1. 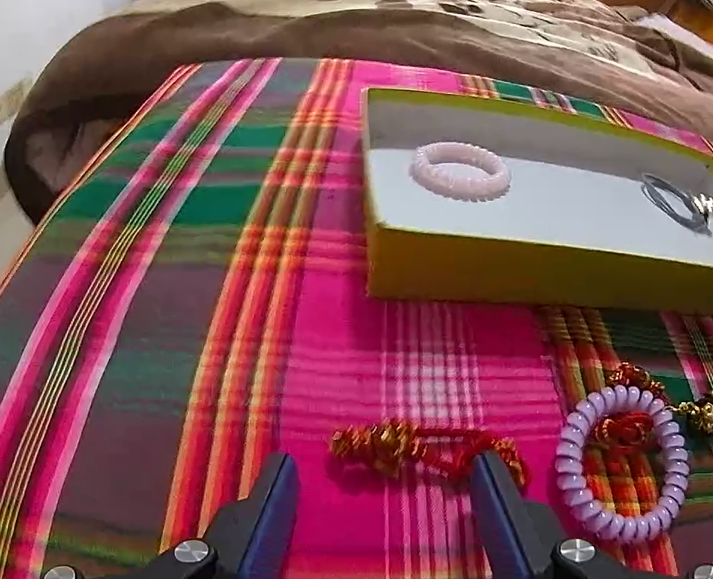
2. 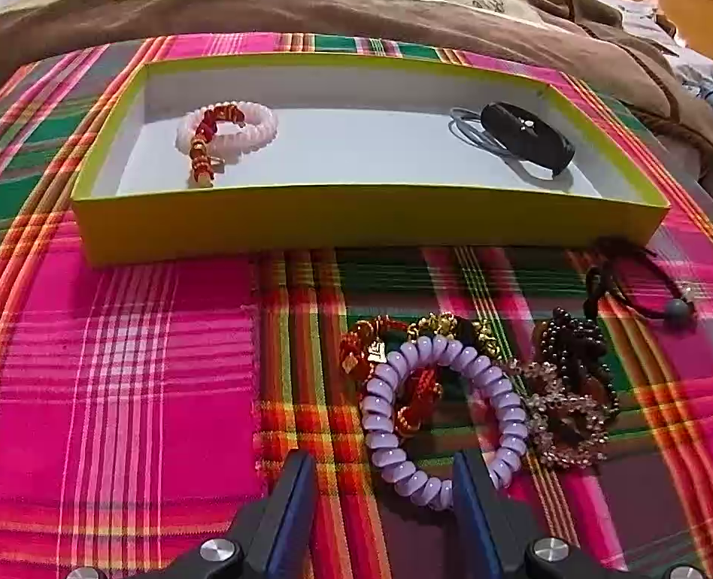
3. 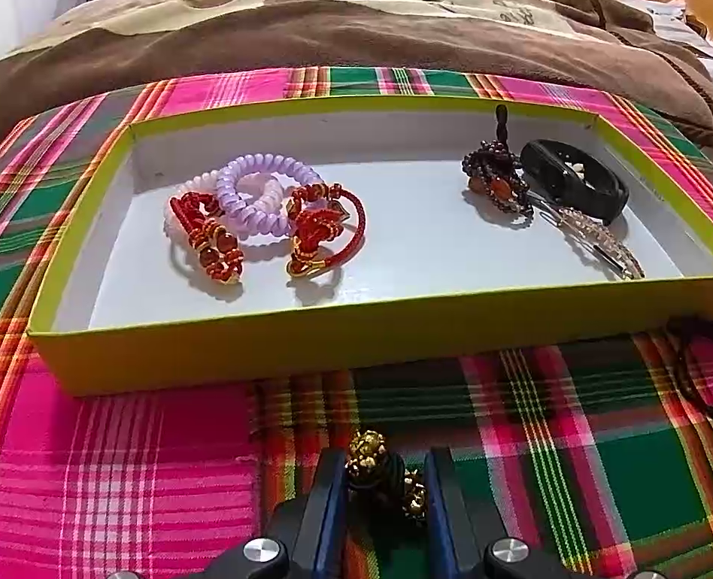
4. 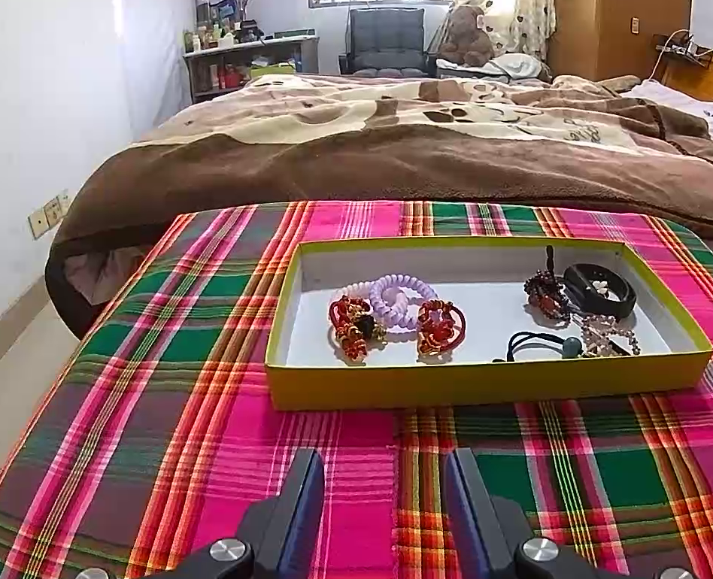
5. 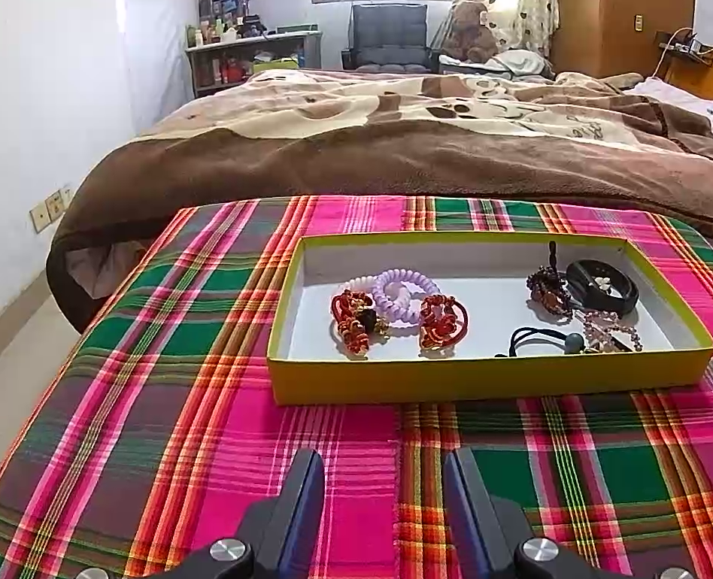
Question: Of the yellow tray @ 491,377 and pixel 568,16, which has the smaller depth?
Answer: the yellow tray @ 491,377

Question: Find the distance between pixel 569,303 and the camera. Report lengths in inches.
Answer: 12.4 inches

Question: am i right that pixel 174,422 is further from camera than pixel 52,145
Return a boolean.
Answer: false

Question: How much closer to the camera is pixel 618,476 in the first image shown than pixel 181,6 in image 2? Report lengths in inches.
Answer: 19.1 inches

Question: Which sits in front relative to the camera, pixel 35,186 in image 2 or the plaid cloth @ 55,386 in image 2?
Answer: the plaid cloth @ 55,386 in image 2

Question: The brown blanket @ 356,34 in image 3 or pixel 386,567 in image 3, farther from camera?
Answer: the brown blanket @ 356,34 in image 3

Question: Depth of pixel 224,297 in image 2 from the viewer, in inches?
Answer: 6.5 inches

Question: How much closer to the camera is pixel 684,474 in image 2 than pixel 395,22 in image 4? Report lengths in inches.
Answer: 93.8 inches

